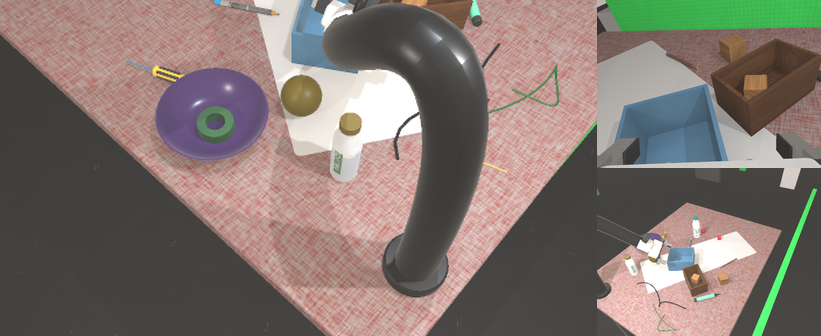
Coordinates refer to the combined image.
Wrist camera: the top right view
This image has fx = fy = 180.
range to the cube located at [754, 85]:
0.279 m
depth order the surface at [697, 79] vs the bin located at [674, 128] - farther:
the surface at [697, 79]
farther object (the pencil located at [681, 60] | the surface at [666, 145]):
the pencil located at [681, 60]
